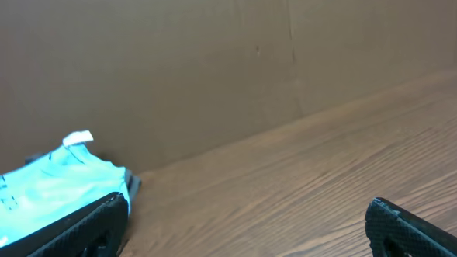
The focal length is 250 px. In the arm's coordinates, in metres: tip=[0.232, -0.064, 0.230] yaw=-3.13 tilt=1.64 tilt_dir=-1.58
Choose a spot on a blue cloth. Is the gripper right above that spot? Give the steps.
Blue cloth: at (47, 189)
Where the gripper would land: below the image
Gap right in the image ≈ -0.347 m
Gap up in the image ≈ 0.246 m
Image right, in the arm's axes = (cos(yaw), sin(yaw)) = (cos(-3.13), sin(-3.13)) = (-1.000, -0.012)
Image up, in the arm's axes = (-sin(yaw), cos(yaw)) = (0.012, -1.000)
Move = gap right × image right + gap up × image up = -0.347 × (-1.000, -0.012) + 0.246 × (0.012, -1.000) = (0.350, -0.242) m
New position = tip + move = (0.232, -0.064) + (0.350, -0.242) = (0.582, -0.306) m
Distance to move = √(0.350² + (-0.242)²) = 0.426 m
Lined up (within 0.02 m)? 0.426 ≥ 0.02, so no
